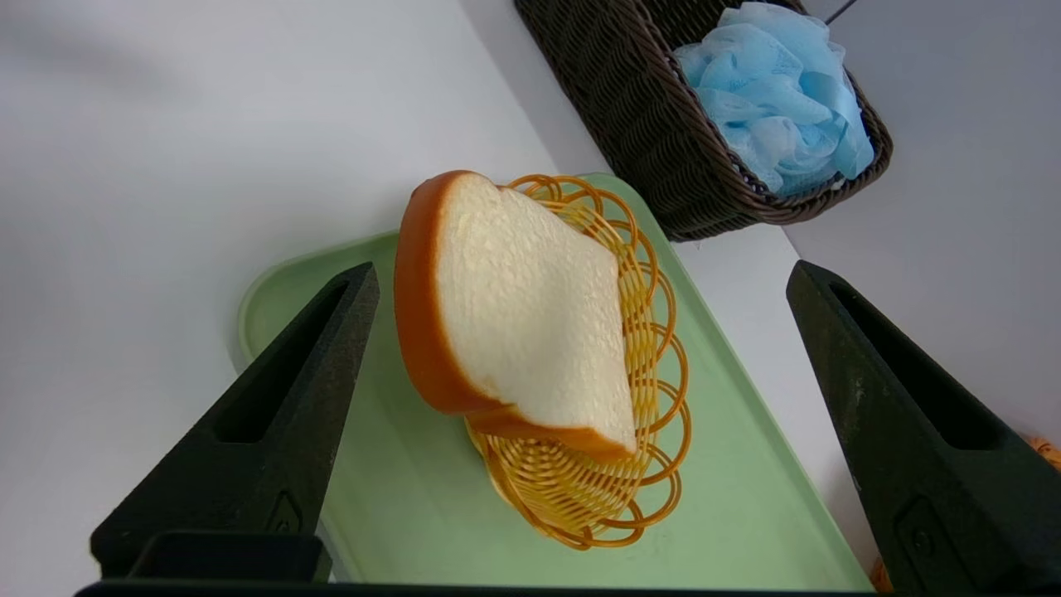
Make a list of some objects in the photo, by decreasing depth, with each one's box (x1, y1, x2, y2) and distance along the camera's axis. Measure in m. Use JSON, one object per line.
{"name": "brown wicker basket", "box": [516, 0, 893, 240], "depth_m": 0.337}
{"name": "yellow wicker basket", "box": [468, 175, 691, 550], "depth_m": 0.246}
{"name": "green tray", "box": [239, 174, 871, 590], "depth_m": 0.238}
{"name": "bread slice", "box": [395, 171, 636, 462], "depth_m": 0.204}

